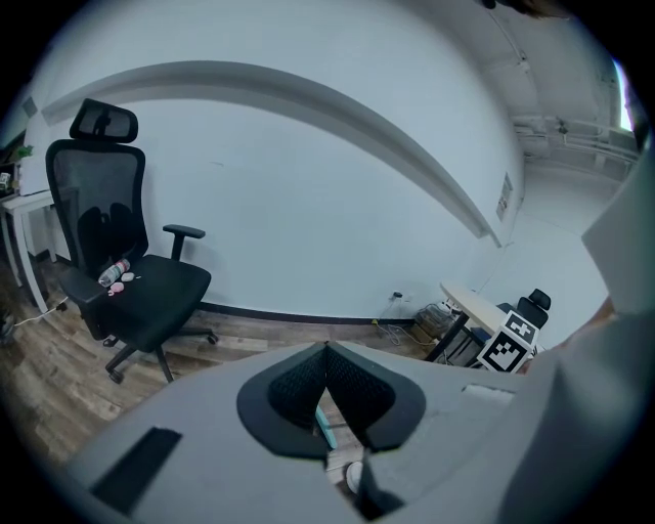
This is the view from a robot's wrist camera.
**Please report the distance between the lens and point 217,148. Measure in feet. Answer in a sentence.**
The camera is 1.9 ft from point 217,148.

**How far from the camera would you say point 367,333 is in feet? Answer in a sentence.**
I'd estimate 4.5 ft.

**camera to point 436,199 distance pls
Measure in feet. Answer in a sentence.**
Its depth is about 3.5 ft.

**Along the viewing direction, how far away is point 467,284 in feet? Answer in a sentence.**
I'd estimate 6.1 ft.

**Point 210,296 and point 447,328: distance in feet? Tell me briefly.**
Estimated: 7.7 ft.

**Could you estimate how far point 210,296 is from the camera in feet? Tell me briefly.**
Approximately 3.0 ft.

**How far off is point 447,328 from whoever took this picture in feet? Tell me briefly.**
4.8 ft or so.

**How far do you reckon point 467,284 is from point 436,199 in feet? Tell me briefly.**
5.5 ft or so.

